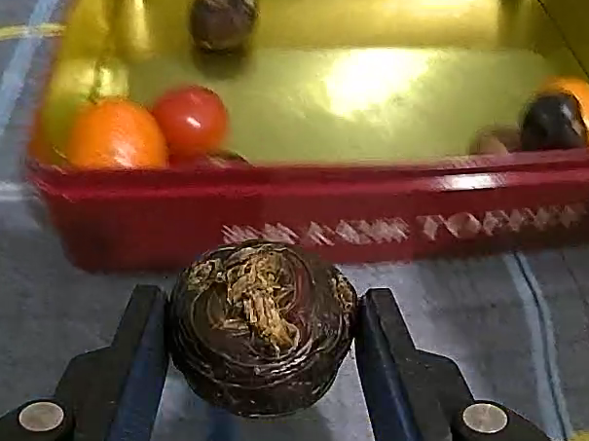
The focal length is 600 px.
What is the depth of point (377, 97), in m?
0.254
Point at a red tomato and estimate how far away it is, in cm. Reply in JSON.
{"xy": [195, 119], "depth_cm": 21.1}
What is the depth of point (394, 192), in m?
0.168
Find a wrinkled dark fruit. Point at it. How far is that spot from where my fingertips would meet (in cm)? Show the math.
Where the fingertips would meet: pixel (258, 303), depth ≈ 13.1 cm
Wrinkled dark fruit: pixel (259, 316), depth ≈ 10.3 cm
Ahead = object depth - fingertip depth = 10.3 - 13.1 = -2.8 cm
Right of the fingertips ≈ 0.0 cm
Down from the fingertips ≈ -0.5 cm
Straight-line distance = sqrt(ahead^2 + right^2 + down^2) = sqrt((-2.8)^2 + 0.0^2 + (-0.5)^2) = 2.8 cm
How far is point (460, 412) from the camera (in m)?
0.077
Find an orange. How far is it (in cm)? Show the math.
Pixel: (113, 132)
Opposite edges: (70, 134), (161, 132)
Apparent size = sqrt((161 - 70)^2 + (134 - 132)^2) = 91 px
Physical size ≈ 3.0 cm
Depth = focal length * physical size / apparent size = 600 * 3.0 / 91 = 19.8 cm
